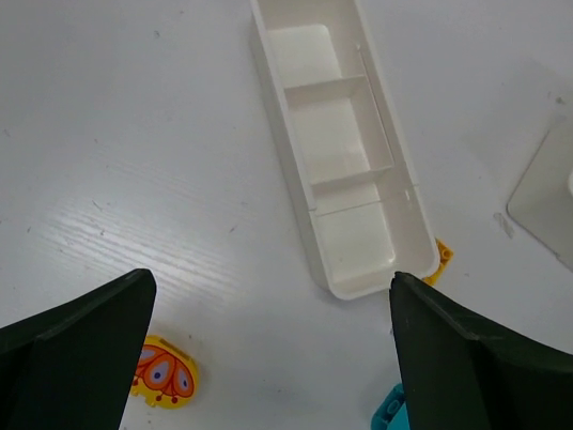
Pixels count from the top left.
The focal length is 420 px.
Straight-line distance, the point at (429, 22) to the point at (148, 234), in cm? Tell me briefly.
Somewhere around 36.5 cm.

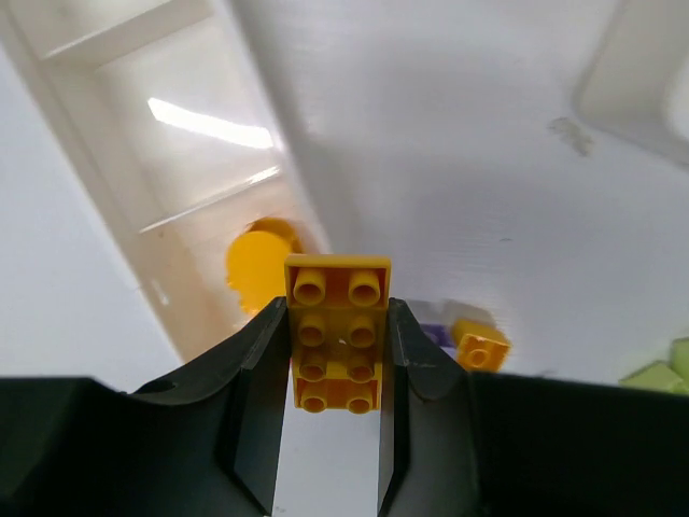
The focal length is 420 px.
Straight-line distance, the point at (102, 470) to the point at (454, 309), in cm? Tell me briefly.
Somewhere around 25.6 cm.

